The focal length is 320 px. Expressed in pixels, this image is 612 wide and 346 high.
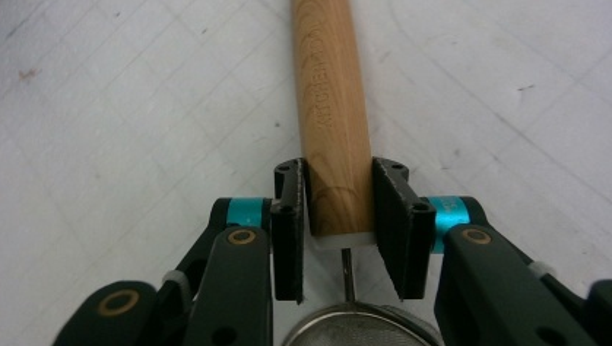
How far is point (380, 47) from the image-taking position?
4.67 inches

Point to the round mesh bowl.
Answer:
[360,330]

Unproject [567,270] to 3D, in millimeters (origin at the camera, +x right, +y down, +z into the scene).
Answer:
(80, 30, 97)

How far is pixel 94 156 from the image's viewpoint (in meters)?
0.138

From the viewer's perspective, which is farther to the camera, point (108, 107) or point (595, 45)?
point (108, 107)

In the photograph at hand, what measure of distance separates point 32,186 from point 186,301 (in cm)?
12.9

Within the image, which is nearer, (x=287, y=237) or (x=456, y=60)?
(x=287, y=237)

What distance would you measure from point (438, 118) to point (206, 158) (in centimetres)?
8.9

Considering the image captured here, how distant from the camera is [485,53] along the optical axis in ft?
0.363

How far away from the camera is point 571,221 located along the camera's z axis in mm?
98

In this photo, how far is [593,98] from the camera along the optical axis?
0.102 meters

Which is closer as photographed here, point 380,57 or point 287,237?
point 287,237

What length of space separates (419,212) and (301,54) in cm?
7.3

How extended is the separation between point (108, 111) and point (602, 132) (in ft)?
0.611

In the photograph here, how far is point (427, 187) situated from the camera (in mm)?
108

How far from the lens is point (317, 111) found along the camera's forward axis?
0.296ft

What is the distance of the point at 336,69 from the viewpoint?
9.3cm

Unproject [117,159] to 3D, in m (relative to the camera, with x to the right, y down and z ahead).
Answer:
(-0.081, -0.006, 0.136)
